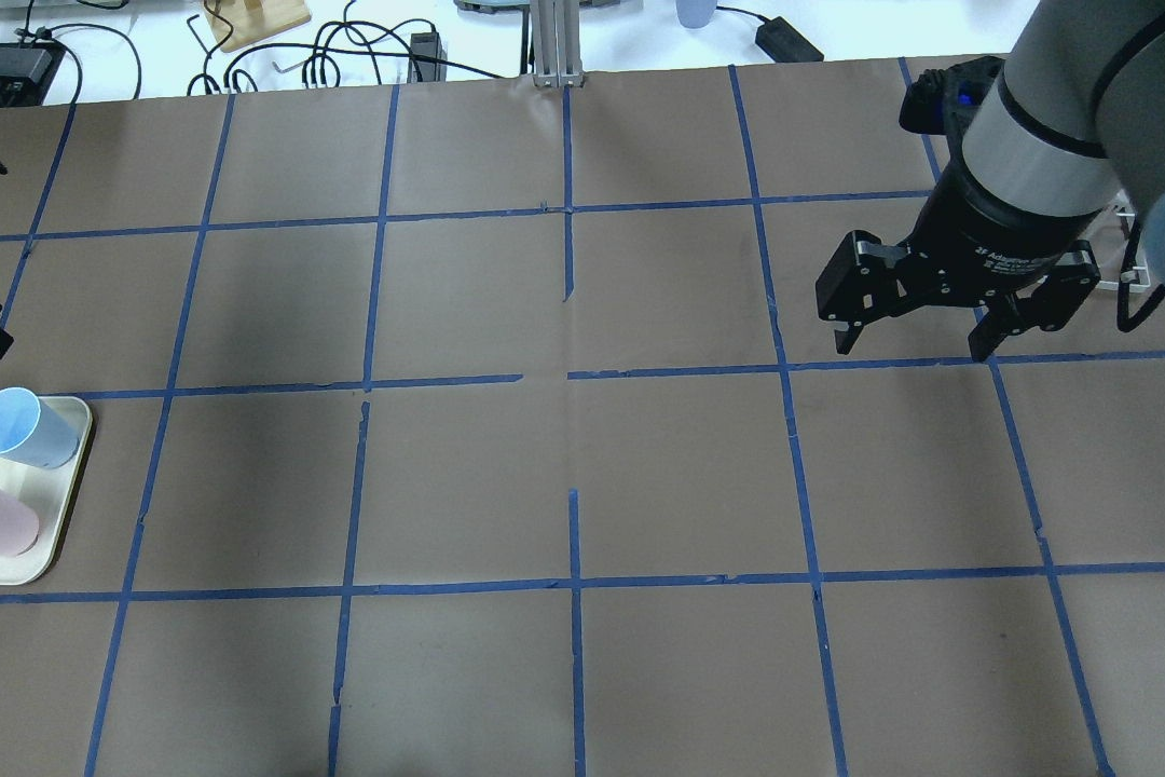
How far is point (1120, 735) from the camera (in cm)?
70.3
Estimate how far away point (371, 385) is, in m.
0.897
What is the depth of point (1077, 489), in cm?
79.8
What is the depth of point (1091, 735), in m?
0.703
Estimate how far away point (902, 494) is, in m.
0.803
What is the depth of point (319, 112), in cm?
108.3
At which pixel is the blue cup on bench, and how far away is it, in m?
(694, 14), 1.190 m
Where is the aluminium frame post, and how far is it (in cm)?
(557, 24), 97.3 cm
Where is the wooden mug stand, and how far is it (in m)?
(249, 19), 1.260 m
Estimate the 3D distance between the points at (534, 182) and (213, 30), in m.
0.683
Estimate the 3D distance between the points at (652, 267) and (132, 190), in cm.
72.1
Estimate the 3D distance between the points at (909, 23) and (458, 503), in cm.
103.7
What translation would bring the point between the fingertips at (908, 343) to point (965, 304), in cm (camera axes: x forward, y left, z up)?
-6.4, -0.5, 2.0
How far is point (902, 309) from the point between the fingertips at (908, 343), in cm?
7.3
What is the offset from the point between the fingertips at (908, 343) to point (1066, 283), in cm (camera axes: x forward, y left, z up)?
-8.6, -5.2, 3.1
